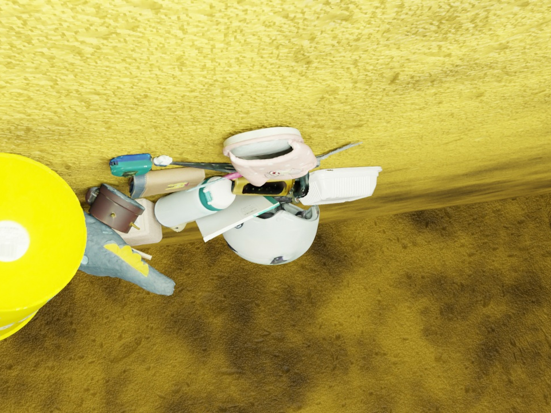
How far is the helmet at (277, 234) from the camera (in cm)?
129.6
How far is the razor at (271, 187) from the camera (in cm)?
95.1
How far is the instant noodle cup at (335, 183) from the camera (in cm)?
112.2
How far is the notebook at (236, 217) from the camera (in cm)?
102.3
